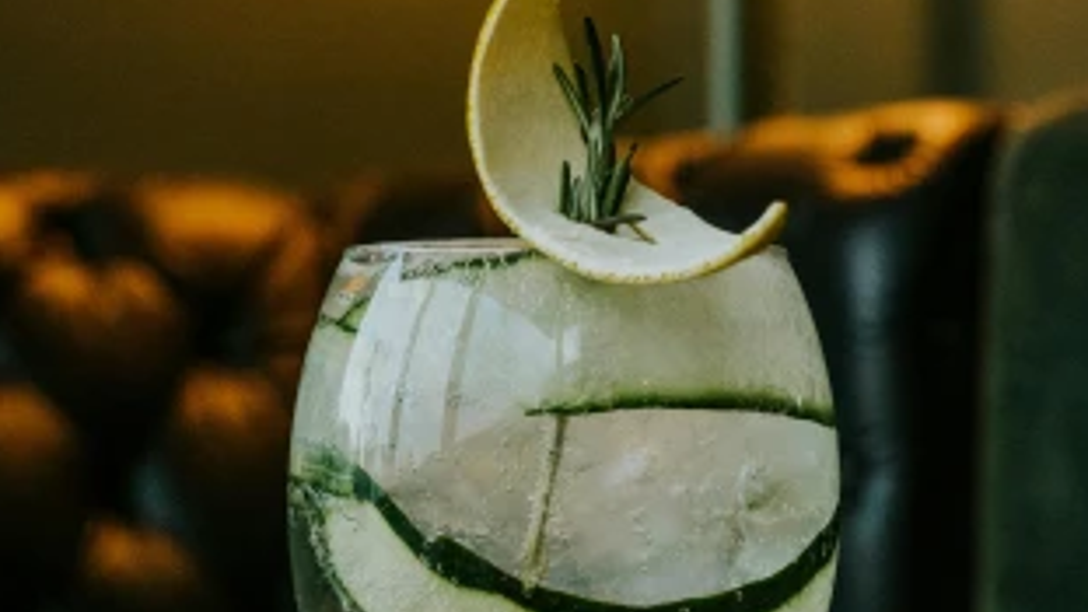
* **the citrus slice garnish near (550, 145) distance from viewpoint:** 65 centimetres
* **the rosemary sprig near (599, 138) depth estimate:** 63 centimetres
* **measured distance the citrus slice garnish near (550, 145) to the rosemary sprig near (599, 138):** 2 centimetres
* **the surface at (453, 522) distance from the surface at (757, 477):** 5 centimetres
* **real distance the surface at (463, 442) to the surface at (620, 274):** 4 centimetres
